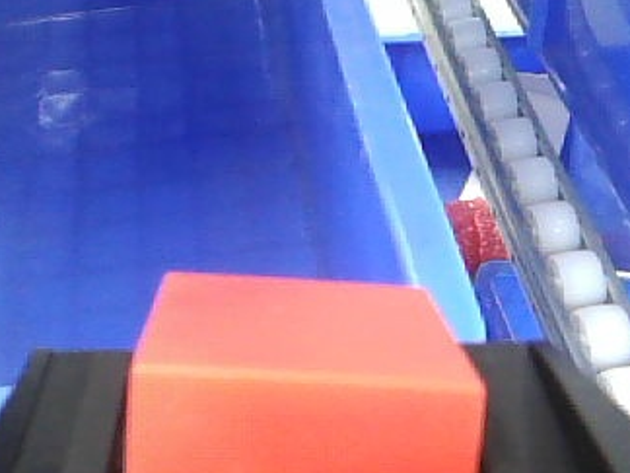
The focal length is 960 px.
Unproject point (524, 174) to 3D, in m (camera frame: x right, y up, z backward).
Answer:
(0.120, 0.036, -0.556)

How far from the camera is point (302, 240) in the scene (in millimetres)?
500

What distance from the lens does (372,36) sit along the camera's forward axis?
13.82 inches

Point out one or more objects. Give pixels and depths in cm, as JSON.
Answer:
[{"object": "small red cube", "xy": [286, 396], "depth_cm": 9.0}]

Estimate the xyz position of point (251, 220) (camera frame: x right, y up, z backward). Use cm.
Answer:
(-3.4, 0.8, -51.4)

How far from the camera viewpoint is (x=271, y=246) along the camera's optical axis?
500 mm

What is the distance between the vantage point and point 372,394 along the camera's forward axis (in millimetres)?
90

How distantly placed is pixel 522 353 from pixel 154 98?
51.0 centimetres

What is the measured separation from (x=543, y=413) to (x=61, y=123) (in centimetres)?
52.2

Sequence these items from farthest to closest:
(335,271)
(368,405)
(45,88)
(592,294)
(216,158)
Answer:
(45,88)
(216,158)
(592,294)
(335,271)
(368,405)

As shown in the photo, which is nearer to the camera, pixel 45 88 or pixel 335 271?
pixel 335 271

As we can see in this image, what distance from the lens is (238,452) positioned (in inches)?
3.60

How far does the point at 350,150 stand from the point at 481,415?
0.839ft

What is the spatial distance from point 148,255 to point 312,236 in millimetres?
86

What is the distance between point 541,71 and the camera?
63.9 cm

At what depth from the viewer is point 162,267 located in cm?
49.7

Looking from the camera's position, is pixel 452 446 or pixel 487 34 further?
pixel 487 34

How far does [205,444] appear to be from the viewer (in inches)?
3.59
